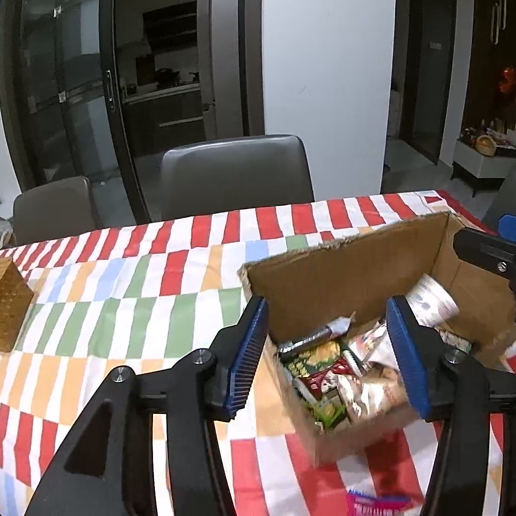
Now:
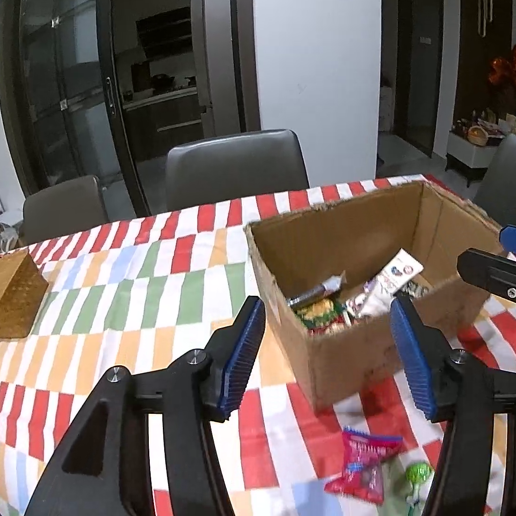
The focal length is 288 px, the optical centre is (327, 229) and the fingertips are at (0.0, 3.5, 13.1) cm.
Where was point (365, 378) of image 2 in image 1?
[372, 433]
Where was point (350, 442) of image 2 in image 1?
[354, 505]
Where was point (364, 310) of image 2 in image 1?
[373, 356]
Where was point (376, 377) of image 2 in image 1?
[384, 431]
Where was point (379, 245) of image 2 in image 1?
[393, 281]
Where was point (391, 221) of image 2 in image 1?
[409, 256]
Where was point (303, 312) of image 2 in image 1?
[306, 356]
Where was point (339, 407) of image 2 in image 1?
[343, 464]
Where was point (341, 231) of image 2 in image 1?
[352, 269]
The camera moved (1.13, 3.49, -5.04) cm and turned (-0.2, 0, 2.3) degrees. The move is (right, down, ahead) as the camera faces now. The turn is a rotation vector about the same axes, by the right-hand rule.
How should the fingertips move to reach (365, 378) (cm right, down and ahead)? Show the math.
In image 1: (372, 433)
Lens distortion: too large to triangulate
Estimated depth ~ 24.7 cm
Right of the camera ~ 3.6 cm
Down from the camera ~ 14.2 cm
Offset = (right, down, depth) - fingertips = (3.6, 14.2, 24.7) - (0.0, 3.5, 13.1) = (3.6, 10.7, 11.6) cm
If I closed now, would that point be between the fingertips? no
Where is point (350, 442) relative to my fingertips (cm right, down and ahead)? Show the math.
In image 1: (354, 505)
Lens distortion: too large to triangulate
Estimated depth ~ 20.5 cm
Right of the camera ~ 2.0 cm
Down from the camera ~ 19.1 cm
Offset = (right, down, depth) - fingertips = (2.0, 19.1, 20.5) - (0.0, 3.5, 13.1) = (2.0, 15.6, 7.4) cm
If I closed now, would that point be between the fingertips? no
